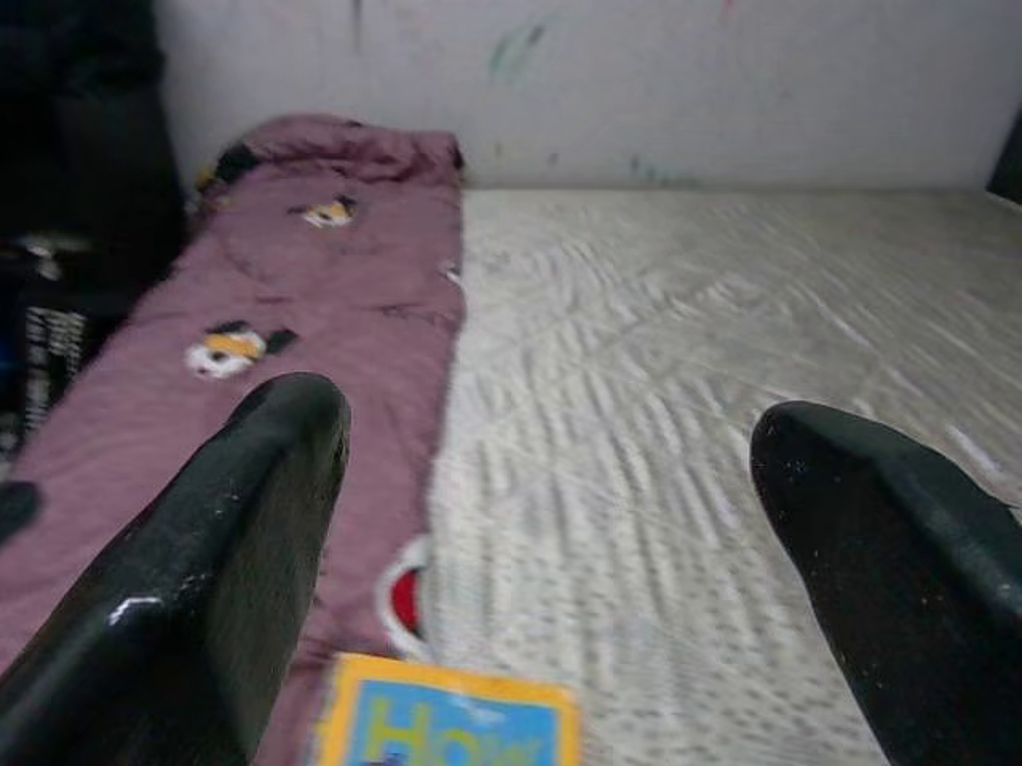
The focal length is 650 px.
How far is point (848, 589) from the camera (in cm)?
7.7
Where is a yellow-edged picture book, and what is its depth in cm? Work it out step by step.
Position in the image: (395, 714)
Opposite edges: (326, 710), (575, 710)
Apparent span = 575 - 326 = 249 px
Actual span ~ 16.4 cm
Depth = focal length * actual span / apparent span = 650 * 16.4 / 249 = 42.8 cm
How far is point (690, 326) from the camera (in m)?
0.914
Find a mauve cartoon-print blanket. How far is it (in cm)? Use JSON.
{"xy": [321, 267], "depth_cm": 98.0}
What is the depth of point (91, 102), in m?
0.986
